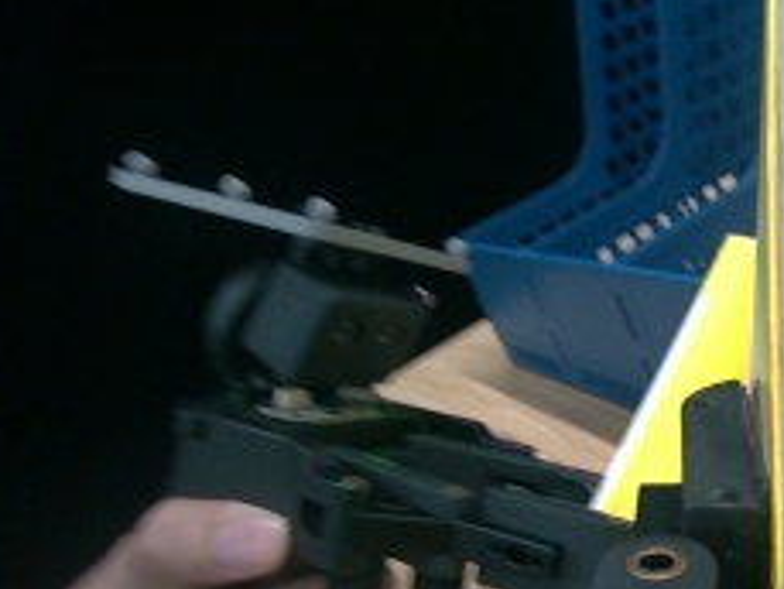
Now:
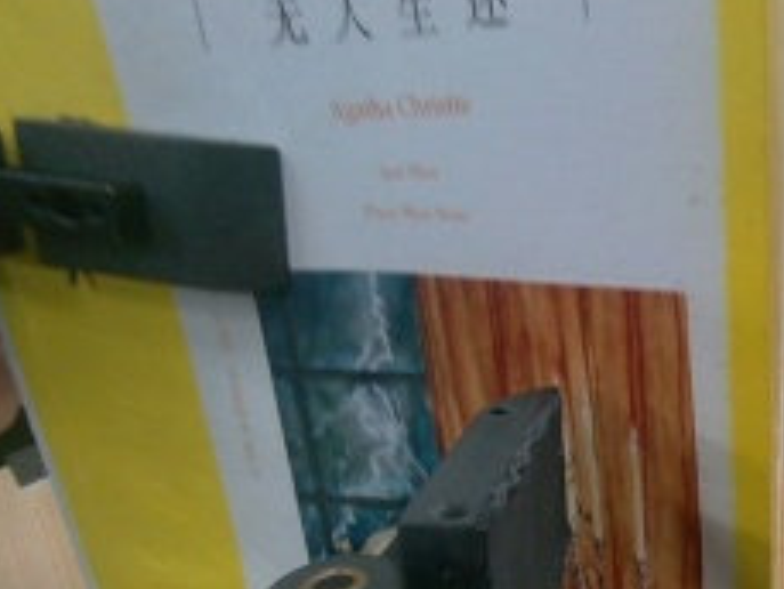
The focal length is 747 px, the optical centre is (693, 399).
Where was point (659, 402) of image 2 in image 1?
moved
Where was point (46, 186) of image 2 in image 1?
moved
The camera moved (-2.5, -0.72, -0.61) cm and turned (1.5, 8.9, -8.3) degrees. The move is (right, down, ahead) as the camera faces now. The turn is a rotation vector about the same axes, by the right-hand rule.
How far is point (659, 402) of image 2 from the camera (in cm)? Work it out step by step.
Match in image 1: it moved, so can't triangulate
Depth by eye ≈ 11.3 cm
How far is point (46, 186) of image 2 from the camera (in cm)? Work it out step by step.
Match in image 1: it moved, so can't triangulate
Depth by eye ≈ 11.4 cm
